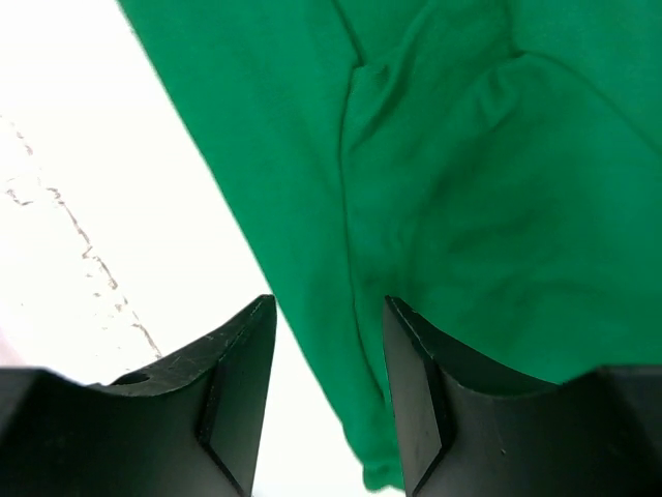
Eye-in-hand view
Question: For the log: distance between the spot at 409,476 and the spot at 214,44?
A) 120.0 centimetres
B) 62.1 centimetres
C) 16.6 centimetres
D) 32.1 centimetres
Answer: C

Question: What depth does the camera see the spot at 71,369 at?
A) 34.3 centimetres
B) 15.8 centimetres
Answer: A

Question: Depth estimate for the spot at 519,154, please.
A) 3.8 centimetres
B) 7.4 centimetres
C) 14.4 centimetres
Answer: C

Question: Which object lies further away from the lens, the spot at 546,250 or the spot at 409,476?
A) the spot at 409,476
B) the spot at 546,250
Answer: B

Question: Does the gap between the lens and the spot at 536,95 exceed 7 centimetres?
A) No
B) Yes
Answer: B

Question: Along the viewing direction, how far away is the spot at 296,107?
A) 31.3 centimetres
B) 16.4 centimetres
Answer: B

